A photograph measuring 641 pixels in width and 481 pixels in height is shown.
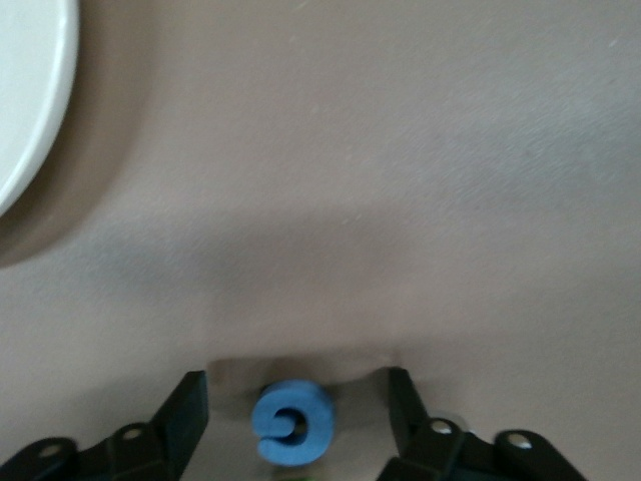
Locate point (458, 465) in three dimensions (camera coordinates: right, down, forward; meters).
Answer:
(0.035, 0.057, 0.099)

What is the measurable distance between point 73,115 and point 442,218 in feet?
0.49

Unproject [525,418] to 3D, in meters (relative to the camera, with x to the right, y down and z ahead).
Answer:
(0.078, 0.068, 0.148)

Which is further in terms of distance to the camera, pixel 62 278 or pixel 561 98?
pixel 62 278

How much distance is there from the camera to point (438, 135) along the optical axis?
0.465 ft

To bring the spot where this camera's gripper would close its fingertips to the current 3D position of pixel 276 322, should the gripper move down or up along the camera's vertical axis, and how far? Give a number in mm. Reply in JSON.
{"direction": "up", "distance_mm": 28}

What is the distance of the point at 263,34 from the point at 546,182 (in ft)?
0.39

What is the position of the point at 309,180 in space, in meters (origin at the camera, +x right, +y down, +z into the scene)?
(-0.005, -0.023, 0.147)

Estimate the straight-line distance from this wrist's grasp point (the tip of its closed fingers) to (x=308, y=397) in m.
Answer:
0.02

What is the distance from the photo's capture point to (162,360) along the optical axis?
158 millimetres

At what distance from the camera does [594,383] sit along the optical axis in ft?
0.47

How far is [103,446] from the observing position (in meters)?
0.11

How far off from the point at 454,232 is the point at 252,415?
104mm

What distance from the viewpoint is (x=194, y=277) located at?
15.4 cm

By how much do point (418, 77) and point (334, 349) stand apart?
0.351 ft

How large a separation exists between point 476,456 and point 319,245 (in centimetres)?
8.4

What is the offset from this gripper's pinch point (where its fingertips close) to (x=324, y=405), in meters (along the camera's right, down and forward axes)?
(0.011, 0.003, -0.016)

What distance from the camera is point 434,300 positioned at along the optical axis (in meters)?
0.15

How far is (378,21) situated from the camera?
14.0 cm

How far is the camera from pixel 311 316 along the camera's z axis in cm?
15.2

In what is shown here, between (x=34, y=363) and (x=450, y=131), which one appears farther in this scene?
(x=34, y=363)

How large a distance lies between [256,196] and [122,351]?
0.09 metres

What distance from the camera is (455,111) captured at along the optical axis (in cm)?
14.0

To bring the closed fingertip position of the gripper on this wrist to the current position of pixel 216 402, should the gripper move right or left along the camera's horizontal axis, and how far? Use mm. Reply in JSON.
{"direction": "left", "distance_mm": 33}
